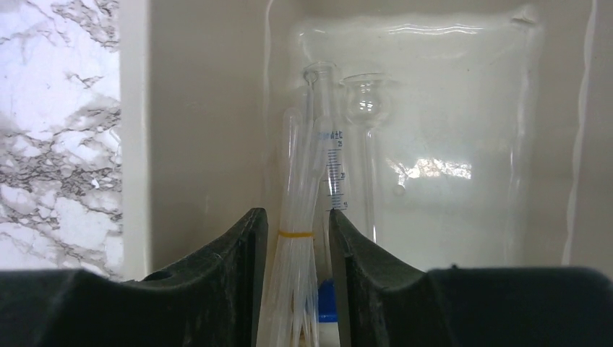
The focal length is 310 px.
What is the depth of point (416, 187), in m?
0.225
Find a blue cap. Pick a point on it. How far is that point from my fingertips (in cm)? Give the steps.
Where the fingertips would meet: pixel (297, 215), depth ≈ 14.9 cm
Blue cap: pixel (328, 317), depth ≈ 19.7 cm
Forward = object depth - fingertip depth = 19.7 - 14.9 = 4.8 cm
Right of the fingertips ≈ 1.8 cm
Down from the fingertips ≈ 7.1 cm
Total distance = sqrt(forward^2 + right^2 + down^2) = sqrt(4.8^2 + 1.8^2 + 7.1^2) = 8.8 cm
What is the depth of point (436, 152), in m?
0.221
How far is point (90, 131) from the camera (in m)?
0.265
